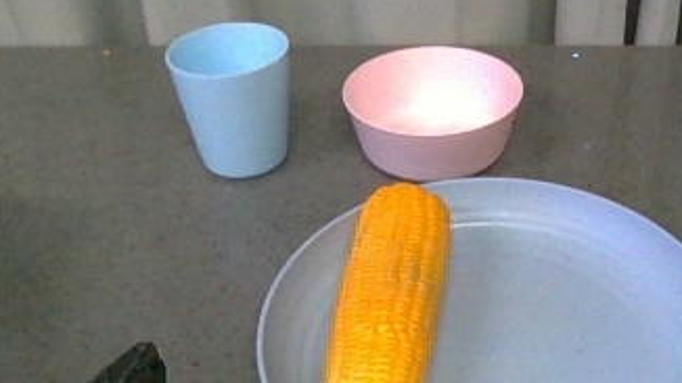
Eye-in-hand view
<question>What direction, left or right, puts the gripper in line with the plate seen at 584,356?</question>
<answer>right</answer>
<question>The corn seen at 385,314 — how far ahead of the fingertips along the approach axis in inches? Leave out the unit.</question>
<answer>8.6</answer>
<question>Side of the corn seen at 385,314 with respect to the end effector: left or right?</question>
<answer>left</answer>
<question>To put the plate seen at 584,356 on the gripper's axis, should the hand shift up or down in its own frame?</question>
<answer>down</answer>
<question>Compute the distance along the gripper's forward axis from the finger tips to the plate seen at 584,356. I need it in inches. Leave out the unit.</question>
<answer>9.2</answer>
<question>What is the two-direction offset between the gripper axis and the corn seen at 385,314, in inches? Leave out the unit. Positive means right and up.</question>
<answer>(-1.3, -6.8)</answer>
